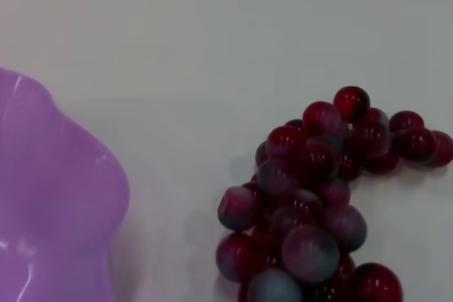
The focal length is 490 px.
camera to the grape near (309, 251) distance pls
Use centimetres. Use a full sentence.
The z-distance from the camera to the grape near (309, 251) is 17.8 cm.
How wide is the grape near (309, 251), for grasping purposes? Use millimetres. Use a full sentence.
In reality, the grape near (309, 251) is 21 mm wide.
